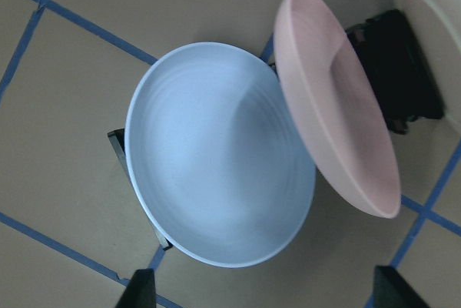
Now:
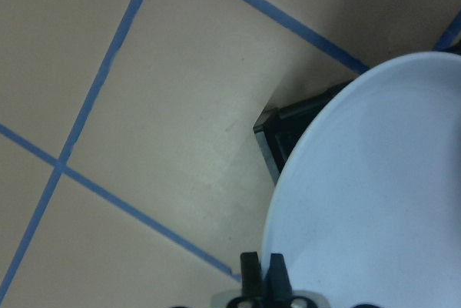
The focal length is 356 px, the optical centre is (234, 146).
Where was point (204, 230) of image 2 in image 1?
[92, 235]
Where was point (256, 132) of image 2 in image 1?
[109, 136]
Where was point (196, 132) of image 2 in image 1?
[79, 148]
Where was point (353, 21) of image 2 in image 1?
hidden
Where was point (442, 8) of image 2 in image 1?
[253, 43]
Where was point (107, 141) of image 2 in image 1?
[0, 163]
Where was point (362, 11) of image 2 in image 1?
hidden
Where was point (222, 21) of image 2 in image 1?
[93, 58]
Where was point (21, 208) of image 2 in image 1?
out of view
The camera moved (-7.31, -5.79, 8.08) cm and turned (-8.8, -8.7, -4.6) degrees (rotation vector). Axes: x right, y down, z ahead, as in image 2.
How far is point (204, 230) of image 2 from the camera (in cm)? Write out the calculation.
In image 1: (92, 235)
Lens distortion: small
Without the rotation = (92, 235) rotated by (8.8, 8.7, 4.6) degrees = (150, 167)
Disparity in y = 167 - 230 = -63 px
Pixels from centre = 167 - 146 = 21 px
Depth = (focal length × move down - pixels from centre × move ahead) / disparity = (356 × (-5.79) - 21 × 8.08) / (-63) = (-2061.24 - 169.68) / (-63) = -2230.92 / (-63) = 35.4 cm
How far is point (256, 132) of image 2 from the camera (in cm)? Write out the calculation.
In image 1: (109, 136)
Lens distortion: small
Without the rotation = (109, 136) rotated by (8.8, 8.7, 4.6) degrees = (169, 74)
Disparity in x = 169 - 256 = -87 px
Pixels from centre = 169 - 234 = -65 px
Depth = (focal length × move right - pixels from centre × move ahead) / disparity = (356 × (-7.31) - (-65) × 8.08) / (-87) = (-2602.36 - (-525.2)) / (-87) = -2077.16 / (-87) = 23.9 cm
